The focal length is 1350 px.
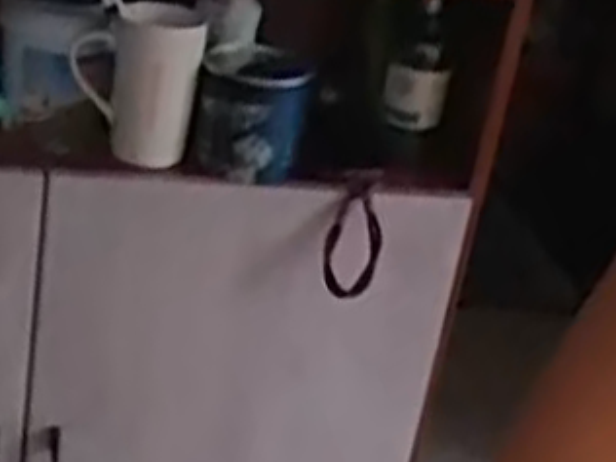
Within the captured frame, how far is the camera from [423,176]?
4.646 ft

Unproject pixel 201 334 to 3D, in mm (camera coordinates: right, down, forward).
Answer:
(-108, 106, 1379)

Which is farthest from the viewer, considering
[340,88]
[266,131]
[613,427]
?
[340,88]

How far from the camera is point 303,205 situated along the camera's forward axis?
1.358 meters

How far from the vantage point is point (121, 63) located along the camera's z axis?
132.0 cm

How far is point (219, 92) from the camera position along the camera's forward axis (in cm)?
132.8

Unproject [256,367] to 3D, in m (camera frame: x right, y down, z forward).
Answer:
(-0.054, 0.142, 1.406)

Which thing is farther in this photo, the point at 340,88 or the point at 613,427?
the point at 340,88

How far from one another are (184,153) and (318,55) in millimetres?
197

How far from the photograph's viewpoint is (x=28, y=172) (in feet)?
4.362

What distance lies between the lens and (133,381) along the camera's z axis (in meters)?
1.389

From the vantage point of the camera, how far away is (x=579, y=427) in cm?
33.2

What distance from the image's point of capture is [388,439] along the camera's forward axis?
1.491m

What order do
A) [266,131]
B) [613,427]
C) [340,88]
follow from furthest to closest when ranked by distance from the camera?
1. [340,88]
2. [266,131]
3. [613,427]

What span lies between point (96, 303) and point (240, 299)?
146 mm

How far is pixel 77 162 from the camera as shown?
139.1cm

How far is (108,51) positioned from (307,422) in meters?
0.445

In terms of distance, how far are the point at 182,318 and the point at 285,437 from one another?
0.653 feet

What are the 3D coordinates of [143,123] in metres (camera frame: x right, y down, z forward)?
(-0.161, -0.105, 1.323)

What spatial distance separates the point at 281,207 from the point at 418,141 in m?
0.170

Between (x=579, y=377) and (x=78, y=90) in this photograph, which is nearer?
(x=579, y=377)

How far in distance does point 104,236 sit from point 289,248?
0.186 metres

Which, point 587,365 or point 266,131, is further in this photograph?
point 266,131
